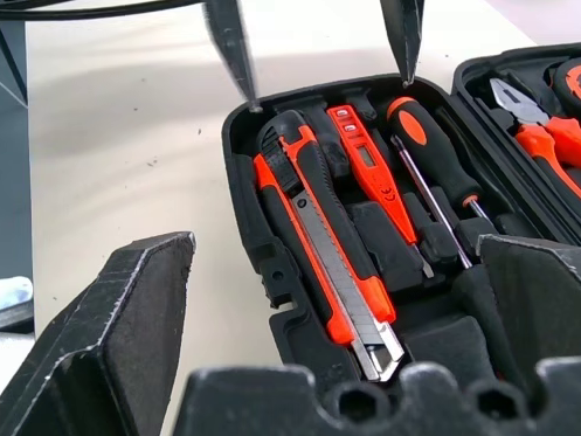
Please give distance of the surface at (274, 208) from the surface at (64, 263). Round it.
about 4 inches
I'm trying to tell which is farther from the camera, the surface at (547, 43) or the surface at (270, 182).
the surface at (547, 43)
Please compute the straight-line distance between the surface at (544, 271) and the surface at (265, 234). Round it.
about 6 inches
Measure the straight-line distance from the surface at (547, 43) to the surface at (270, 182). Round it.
about 11 inches
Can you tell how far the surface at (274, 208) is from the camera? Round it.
about 9 inches
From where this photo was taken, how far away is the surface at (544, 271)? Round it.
about 3 inches
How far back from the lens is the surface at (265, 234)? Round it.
about 9 inches
